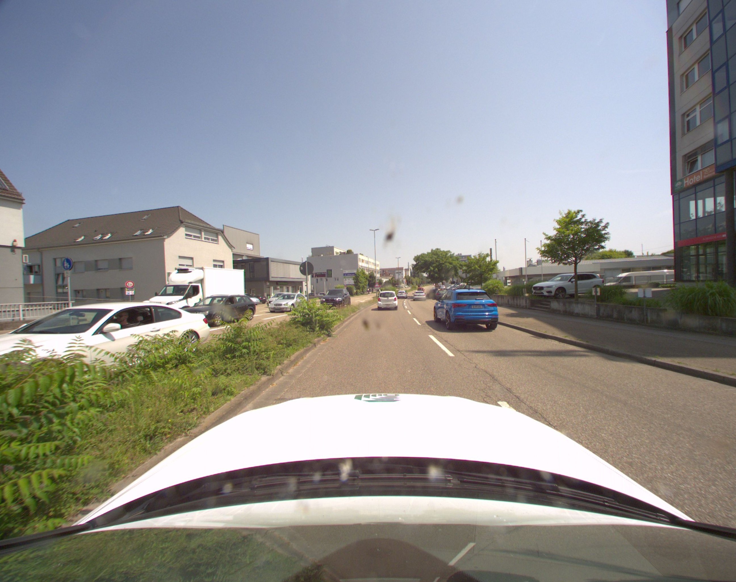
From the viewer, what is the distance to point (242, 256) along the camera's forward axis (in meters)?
49.7

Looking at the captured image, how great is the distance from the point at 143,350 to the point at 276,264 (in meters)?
44.8

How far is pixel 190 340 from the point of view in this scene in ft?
16.0

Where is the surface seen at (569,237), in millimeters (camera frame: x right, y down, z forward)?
(10221, -2675, 14366)

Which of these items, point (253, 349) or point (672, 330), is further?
point (672, 330)

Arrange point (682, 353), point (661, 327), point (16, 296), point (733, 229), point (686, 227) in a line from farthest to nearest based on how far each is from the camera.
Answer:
point (686, 227)
point (16, 296)
point (733, 229)
point (661, 327)
point (682, 353)

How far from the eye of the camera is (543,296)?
18.0 meters

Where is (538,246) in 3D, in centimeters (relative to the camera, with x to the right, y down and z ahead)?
(913, -233, 1522)

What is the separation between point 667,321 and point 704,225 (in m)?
17.9

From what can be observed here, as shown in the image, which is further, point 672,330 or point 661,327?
point 661,327

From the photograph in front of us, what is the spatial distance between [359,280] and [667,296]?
7184 cm

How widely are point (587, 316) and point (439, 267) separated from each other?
33.1 m

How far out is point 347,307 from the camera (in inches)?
748

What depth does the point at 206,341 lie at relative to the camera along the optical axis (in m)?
4.83

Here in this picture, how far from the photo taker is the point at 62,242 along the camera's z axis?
32.4 metres

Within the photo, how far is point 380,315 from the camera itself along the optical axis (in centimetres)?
1738

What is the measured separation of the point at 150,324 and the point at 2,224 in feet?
78.3

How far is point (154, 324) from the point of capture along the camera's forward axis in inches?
229

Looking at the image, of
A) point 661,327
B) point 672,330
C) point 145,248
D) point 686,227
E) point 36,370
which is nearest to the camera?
point 36,370

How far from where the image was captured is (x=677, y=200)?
21509 mm

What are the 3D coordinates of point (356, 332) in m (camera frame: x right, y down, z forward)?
(-0.61, 1.58, 10.18)

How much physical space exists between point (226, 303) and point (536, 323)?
45.2ft

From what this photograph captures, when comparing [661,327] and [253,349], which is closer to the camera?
[253,349]
